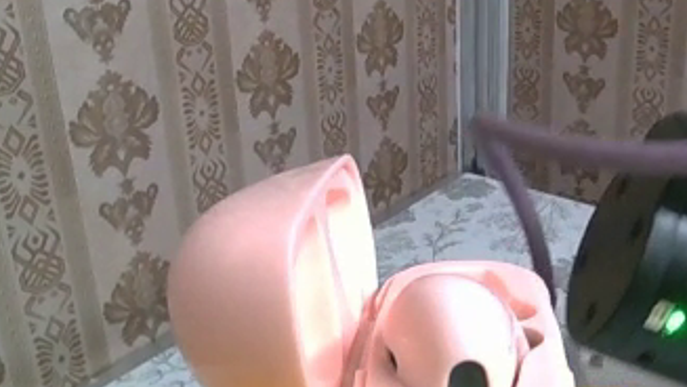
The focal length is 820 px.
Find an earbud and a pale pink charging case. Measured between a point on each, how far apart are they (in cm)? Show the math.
Earbud: pixel (454, 341), depth ~ 6.9 cm
Pale pink charging case: pixel (290, 335), depth ~ 6.6 cm
Offset across the image ~ 1.3 cm
Depth offset = 6.9 - 6.6 = 0.3 cm
Total distance = sqrt(offset across the image**2 + depth offset**2) = sqrt(1.3**2 + 0.3**2) = 1.3 cm
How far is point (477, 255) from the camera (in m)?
0.71
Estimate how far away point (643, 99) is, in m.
0.81
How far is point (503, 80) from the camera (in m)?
0.89
